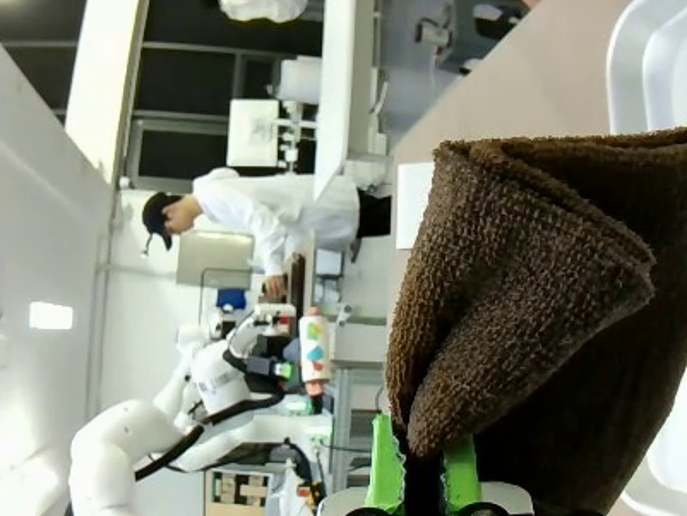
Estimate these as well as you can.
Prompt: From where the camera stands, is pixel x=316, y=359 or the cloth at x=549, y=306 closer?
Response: cloth at x=549, y=306

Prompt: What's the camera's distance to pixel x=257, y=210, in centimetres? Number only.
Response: 242.1

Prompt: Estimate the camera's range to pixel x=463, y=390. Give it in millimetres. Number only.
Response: 126

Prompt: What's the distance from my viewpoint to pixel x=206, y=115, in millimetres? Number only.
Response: 5672

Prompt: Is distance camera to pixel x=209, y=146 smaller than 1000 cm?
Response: Yes

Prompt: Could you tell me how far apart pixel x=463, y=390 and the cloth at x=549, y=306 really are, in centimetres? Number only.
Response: 2.5

